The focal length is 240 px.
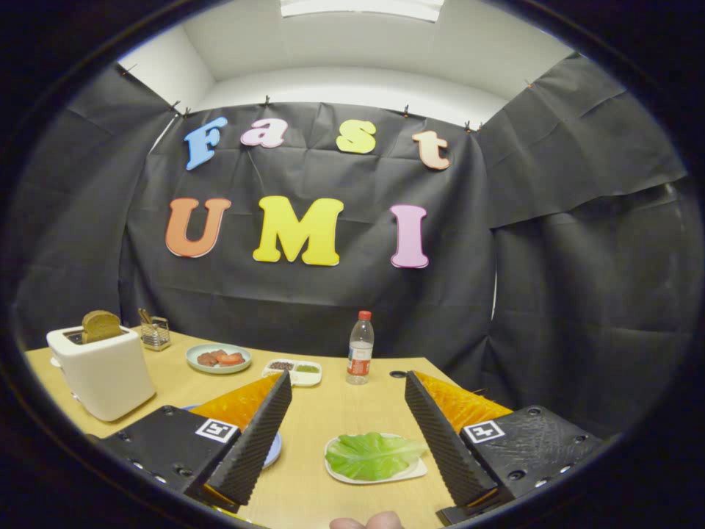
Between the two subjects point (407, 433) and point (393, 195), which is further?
point (393, 195)

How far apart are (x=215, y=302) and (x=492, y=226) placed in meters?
1.279

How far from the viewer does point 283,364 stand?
627 millimetres

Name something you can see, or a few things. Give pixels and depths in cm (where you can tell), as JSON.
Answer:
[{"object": "brown slice", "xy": [100, 325]}, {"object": "small wire holder", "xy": [155, 332]}, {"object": "white tray", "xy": [341, 474]}, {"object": "small divided dish", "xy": [294, 371], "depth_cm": 59.3}, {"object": "blue plate", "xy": [273, 450]}, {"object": "toaster", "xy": [106, 371]}]

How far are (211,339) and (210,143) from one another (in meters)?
1.101

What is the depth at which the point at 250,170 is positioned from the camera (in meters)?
0.939

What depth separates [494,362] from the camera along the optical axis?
0.801 m

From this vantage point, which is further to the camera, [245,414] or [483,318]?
[483,318]

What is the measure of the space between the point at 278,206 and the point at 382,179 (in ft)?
1.580

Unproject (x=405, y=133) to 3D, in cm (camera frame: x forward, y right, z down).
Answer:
(103.0, 27.2, -78.7)

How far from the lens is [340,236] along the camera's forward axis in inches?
37.89

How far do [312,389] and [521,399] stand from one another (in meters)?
0.794

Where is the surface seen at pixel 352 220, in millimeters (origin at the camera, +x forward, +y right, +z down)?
(976, 1, -209)

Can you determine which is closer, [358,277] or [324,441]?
[324,441]

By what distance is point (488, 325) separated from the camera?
890 mm

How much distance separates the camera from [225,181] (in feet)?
3.007

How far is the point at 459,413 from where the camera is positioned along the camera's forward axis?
8.2 centimetres

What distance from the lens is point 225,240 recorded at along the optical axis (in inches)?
35.12
